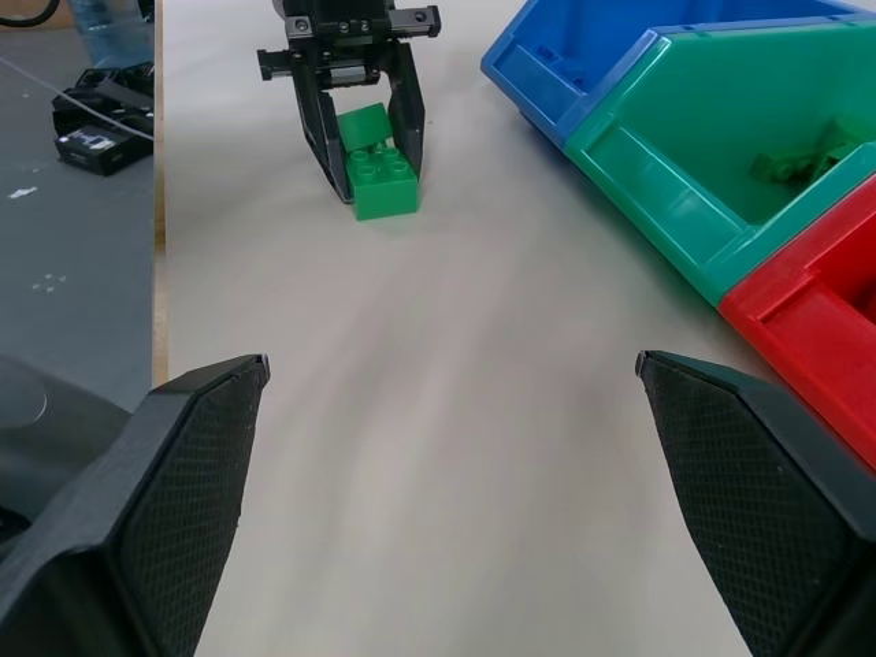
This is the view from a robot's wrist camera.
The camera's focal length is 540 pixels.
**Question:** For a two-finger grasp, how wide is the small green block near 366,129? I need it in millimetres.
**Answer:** 26 millimeters

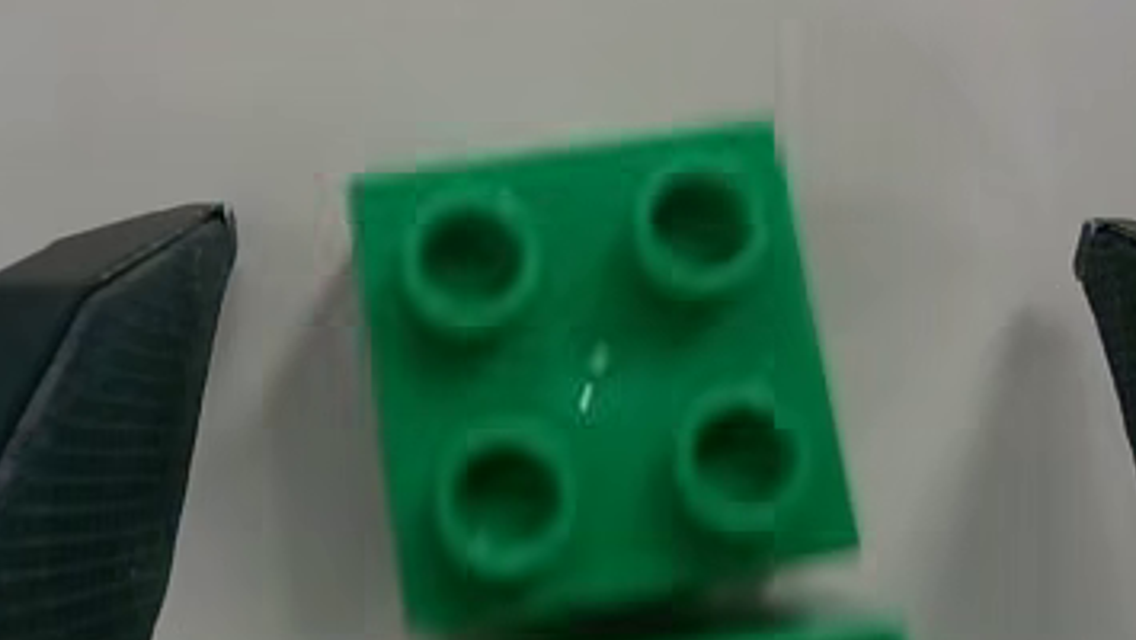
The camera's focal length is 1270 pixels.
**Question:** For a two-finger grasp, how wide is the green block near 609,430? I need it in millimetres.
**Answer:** 31 millimeters

